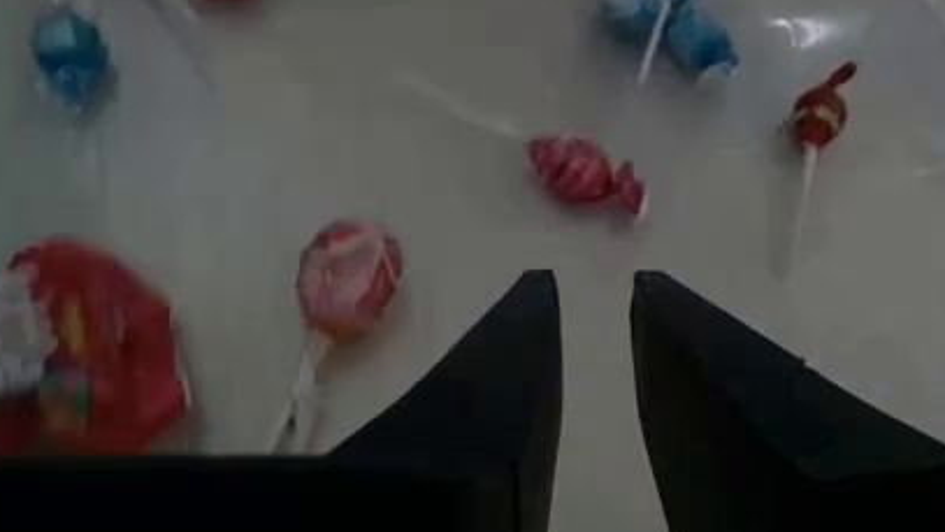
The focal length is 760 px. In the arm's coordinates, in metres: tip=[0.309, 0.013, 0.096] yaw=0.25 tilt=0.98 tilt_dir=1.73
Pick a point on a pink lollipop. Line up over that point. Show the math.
Pink lollipop: pixel (342, 277)
Spot straight below the gripper: (511, 475)
Offset right in the picture ≈ -0.047 m
Offset up in the picture ≈ 0.041 m
Picture right, in the arm's axes = (cos(yaw), sin(yaw)) = (cos(0.25), sin(0.25)) = (0.969, 0.247)
Picture up, in the arm's axes = (-sin(yaw), cos(yaw)) = (-0.247, 0.969)
Move = offset right × picture right + offset up × picture up = -0.047 × (0.969, 0.247) + 0.041 × (-0.247, 0.969) = (-0.056, 0.028) m
Target = tip + move = (0.309, 0.013) + (-0.056, 0.028) = (0.253, 0.041) m
Distance to move = √((-0.056)² + 0.028²) = 0.063 m
Already lined up (within 0.02 m)? 0.063 ≥ 0.02, so no
